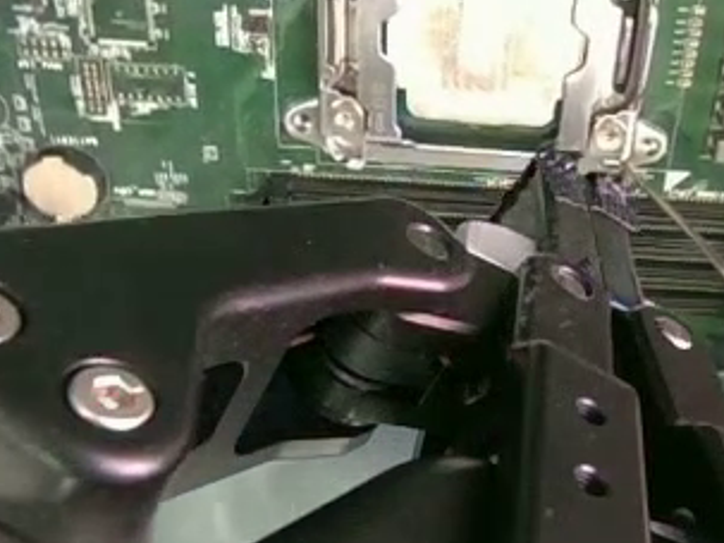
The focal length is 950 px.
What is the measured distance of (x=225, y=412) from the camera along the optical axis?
0.095 metres

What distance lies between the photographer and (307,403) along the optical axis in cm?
10.9

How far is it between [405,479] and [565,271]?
0.048m

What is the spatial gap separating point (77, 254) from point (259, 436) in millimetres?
30

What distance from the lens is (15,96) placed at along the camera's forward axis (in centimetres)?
26.5

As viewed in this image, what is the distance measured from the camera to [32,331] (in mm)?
75

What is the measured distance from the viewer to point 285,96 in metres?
0.255

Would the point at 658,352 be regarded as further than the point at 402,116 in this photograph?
No

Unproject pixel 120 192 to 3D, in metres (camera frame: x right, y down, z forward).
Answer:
(-0.066, -0.022, 0.277)

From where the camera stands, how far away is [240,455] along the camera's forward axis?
10.0cm

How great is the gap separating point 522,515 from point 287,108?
0.642ft

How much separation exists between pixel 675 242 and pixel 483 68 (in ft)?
0.252

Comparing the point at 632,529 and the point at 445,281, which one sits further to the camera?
the point at 445,281

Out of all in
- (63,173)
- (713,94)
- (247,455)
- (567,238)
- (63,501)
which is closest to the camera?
(63,501)

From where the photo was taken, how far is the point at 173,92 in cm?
25.8

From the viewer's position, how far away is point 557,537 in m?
0.072

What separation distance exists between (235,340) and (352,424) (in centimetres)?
2.5

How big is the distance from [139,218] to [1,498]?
3.1cm

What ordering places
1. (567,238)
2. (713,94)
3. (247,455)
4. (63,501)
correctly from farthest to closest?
(713,94), (567,238), (247,455), (63,501)

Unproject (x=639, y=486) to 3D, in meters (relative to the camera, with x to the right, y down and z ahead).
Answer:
(0.025, 0.019, 0.082)

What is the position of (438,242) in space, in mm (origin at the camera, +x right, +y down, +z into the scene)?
(9, -3, 112)

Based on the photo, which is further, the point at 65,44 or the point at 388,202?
the point at 65,44

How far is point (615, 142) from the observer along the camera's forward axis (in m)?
0.244
